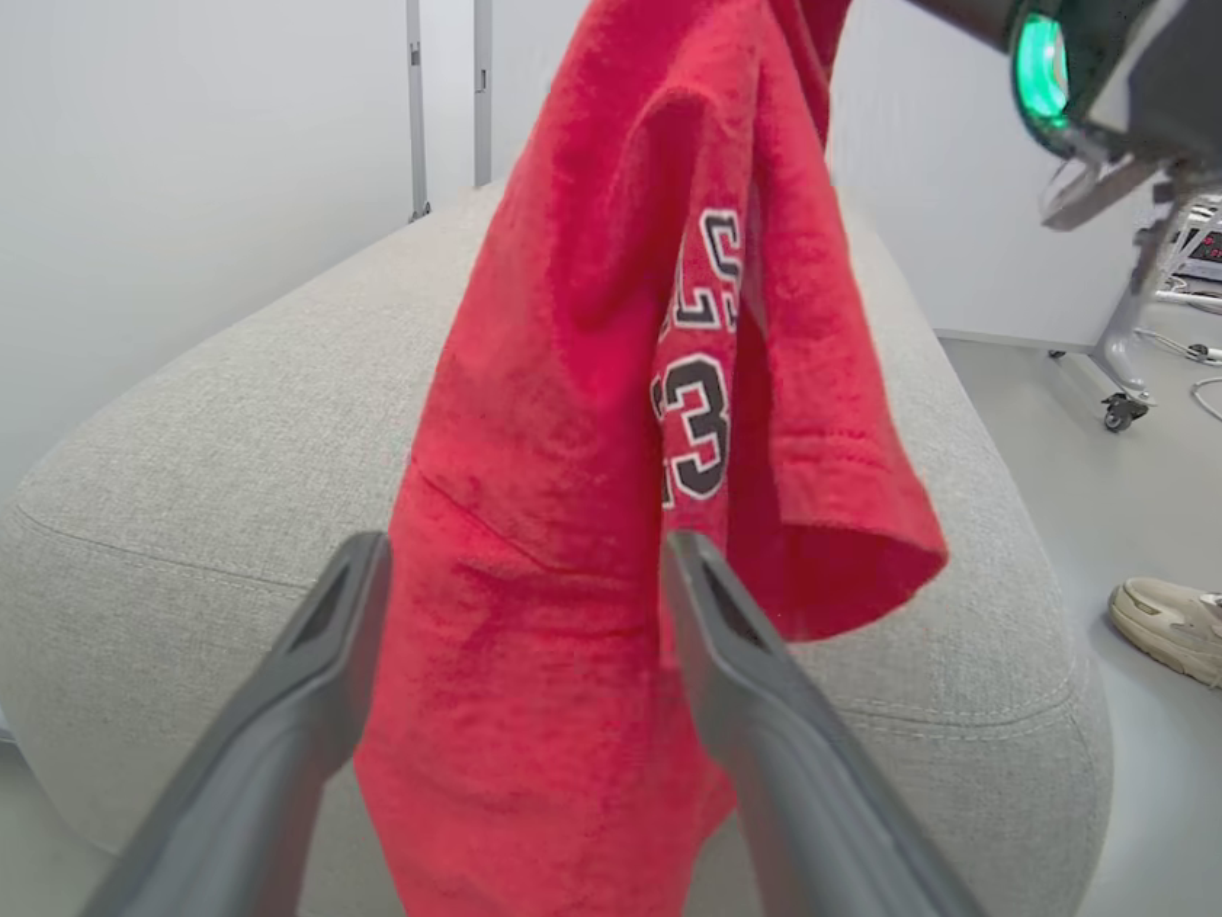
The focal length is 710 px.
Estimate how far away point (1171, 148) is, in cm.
11.0
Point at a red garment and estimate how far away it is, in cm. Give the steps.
Location: (547, 794)
Opposite edges: (416, 442), (911, 594)
Span in pixels = √((911 - 416)² + (594 - 442)²) = 518 px
Real span ≈ 12.2 cm
Distance from the camera = focal length × real span / span in pixels = 710 × 12.2 / 518 = 16.7 cm
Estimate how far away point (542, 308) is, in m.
0.16
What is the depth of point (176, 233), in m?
0.76
